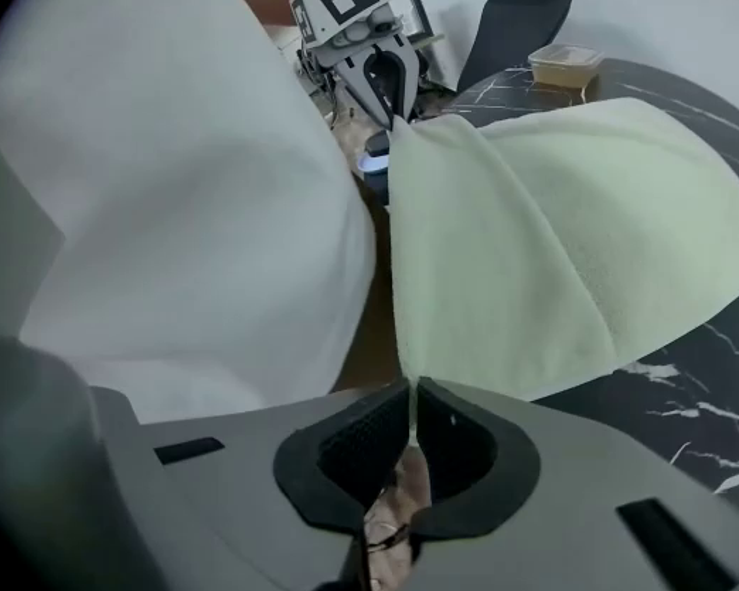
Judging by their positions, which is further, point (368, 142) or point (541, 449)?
point (368, 142)

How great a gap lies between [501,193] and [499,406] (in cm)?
16.6

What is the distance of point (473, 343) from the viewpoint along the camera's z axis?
0.414 ft

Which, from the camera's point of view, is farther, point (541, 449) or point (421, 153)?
point (421, 153)

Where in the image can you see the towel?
[561, 241]

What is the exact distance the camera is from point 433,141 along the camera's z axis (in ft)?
0.62

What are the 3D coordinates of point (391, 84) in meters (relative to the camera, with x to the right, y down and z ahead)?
(0.016, -0.264, 0.196)

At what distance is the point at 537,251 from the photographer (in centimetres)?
12.5

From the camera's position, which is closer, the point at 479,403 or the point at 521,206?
the point at 479,403

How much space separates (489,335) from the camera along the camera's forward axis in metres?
0.12

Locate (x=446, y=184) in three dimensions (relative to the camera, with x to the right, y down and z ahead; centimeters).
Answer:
(6.7, -9.9, 16.7)

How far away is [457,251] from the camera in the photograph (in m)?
0.14

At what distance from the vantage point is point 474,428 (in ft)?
0.21

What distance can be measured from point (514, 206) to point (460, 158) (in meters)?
0.08

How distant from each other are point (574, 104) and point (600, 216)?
25.0cm

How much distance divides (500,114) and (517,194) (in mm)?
220

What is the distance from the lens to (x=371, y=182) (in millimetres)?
661

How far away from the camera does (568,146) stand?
135 millimetres
